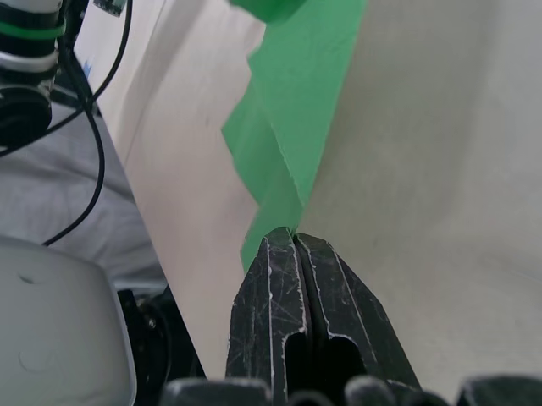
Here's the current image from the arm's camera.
Determine the additional camera distance of the spot at (99,386) over the spot at (367,207). Round it.
=> approximately 3in
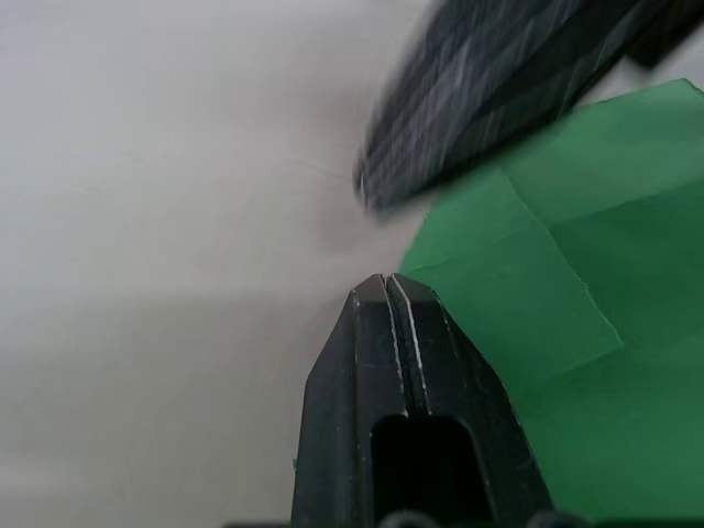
Determine the additional camera distance of the spot at (523,311) over the spot at (447,330). Round it.
=> approximately 1in
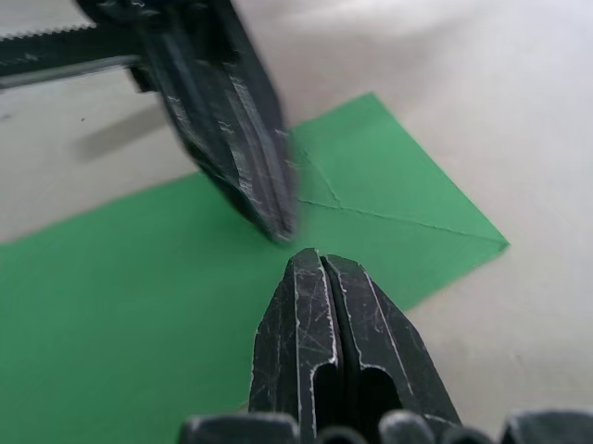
Determine the additional camera distance of the spot at (346,28) over the spot at (485,332). Round it.
=> approximately 3in
